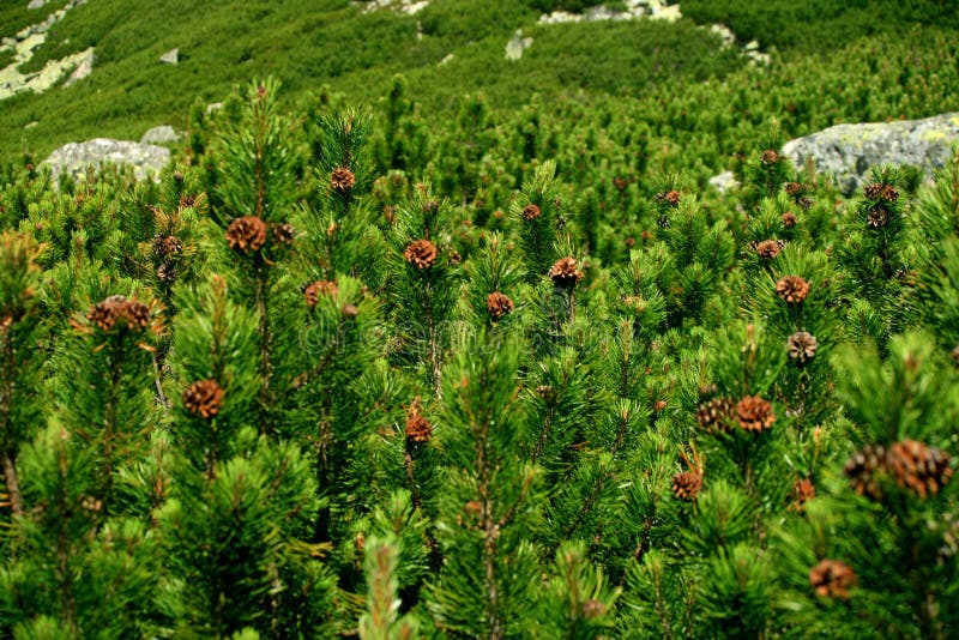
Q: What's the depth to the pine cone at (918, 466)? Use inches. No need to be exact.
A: 17 inches
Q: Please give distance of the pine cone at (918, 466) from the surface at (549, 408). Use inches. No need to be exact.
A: 11 inches
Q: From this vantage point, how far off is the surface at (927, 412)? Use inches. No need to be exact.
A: 18 inches
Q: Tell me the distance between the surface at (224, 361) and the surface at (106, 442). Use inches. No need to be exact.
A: 5 inches
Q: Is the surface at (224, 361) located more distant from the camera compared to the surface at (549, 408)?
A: No
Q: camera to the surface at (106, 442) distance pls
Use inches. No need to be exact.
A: 22 inches
